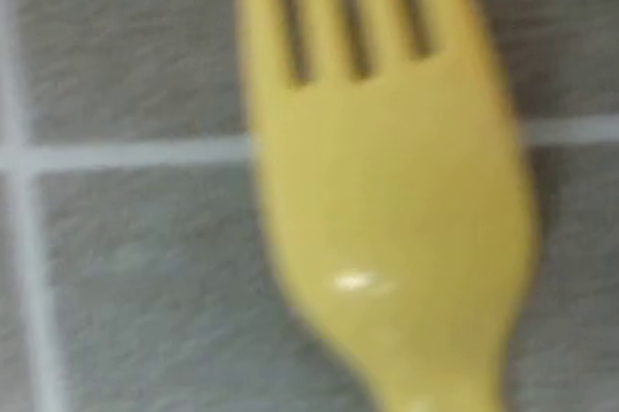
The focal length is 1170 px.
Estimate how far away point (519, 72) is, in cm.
14.3
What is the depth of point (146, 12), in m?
0.146
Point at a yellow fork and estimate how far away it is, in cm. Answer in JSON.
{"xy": [396, 191], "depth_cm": 13.2}
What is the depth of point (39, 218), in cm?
15.2
